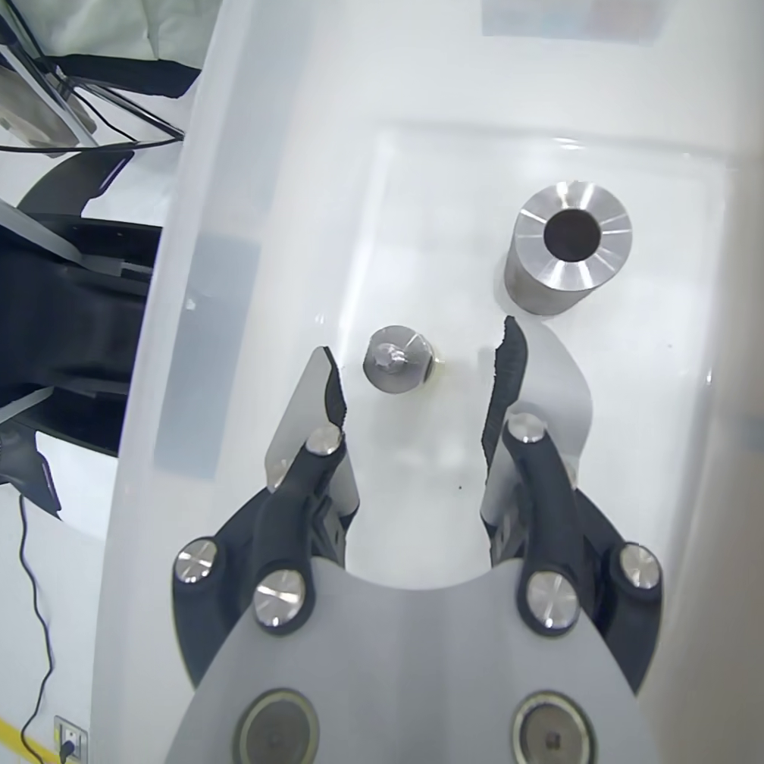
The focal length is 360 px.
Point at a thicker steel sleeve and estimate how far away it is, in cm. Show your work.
Pixel: (570, 249)
Edge pixels: (529, 198), (593, 289)
Size in pixels = √((593 − 529)² + (289 − 198)²) = 111 px
True size ≈ 3.8 cm
Depth = focal length × true size ÷ size in pixels = 360 × 3.8 ÷ 111 = 12.3 cm
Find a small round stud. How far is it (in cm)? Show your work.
Pixel: (397, 358)
Edge pixels: (388, 393), (409, 328)
Size in pixels = √((409 − 388)² + (393 − 328)²) = 68 px
True size ≈ 2.5 cm
Depth = focal length × true size ÷ size in pixels = 360 × 2.5 ÷ 68 = 13.2 cm
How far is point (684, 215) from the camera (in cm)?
16.0
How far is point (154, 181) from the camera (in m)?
0.46
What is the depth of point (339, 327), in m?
0.18
